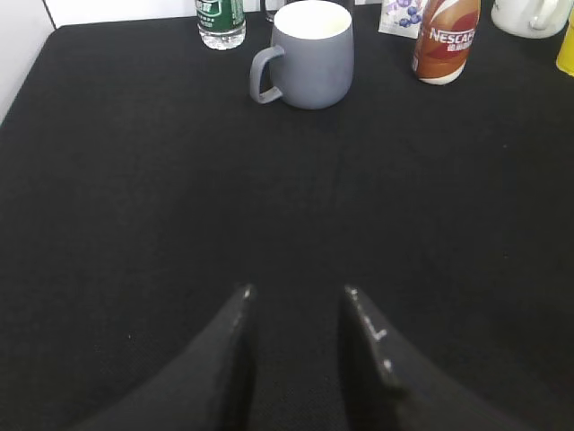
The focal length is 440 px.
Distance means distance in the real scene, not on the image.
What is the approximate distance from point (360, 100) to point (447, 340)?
0.901 ft

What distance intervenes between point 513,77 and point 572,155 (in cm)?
13.1

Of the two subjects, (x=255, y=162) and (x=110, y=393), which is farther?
(x=255, y=162)

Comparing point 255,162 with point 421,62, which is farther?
point 421,62

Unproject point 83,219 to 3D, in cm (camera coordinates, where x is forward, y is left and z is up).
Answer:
(36.8, 16.8, -1.6)

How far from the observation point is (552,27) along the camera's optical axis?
552mm

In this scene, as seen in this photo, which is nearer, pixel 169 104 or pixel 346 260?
pixel 346 260

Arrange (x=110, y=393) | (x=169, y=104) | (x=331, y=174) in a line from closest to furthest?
(x=110, y=393) < (x=331, y=174) < (x=169, y=104)

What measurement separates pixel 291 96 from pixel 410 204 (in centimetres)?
17.6

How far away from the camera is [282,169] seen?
0.407 meters

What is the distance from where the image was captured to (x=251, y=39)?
573 mm

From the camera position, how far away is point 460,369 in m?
0.281

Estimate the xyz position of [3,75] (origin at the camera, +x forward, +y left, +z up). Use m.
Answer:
(0.508, 0.324, 0.141)

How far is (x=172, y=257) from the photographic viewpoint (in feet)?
1.120

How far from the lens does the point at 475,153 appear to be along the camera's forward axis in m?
0.416

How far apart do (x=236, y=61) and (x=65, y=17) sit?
260 millimetres

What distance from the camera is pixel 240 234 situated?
0.355 meters

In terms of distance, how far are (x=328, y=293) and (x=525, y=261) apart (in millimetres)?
151

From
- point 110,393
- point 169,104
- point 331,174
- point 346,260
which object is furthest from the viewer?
point 169,104

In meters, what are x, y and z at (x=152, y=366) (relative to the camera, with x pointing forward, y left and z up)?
(0.284, 0.086, -0.107)

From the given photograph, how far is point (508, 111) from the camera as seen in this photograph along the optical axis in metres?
0.460

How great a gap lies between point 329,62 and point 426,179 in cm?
14.9

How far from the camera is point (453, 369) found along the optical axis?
0.281m
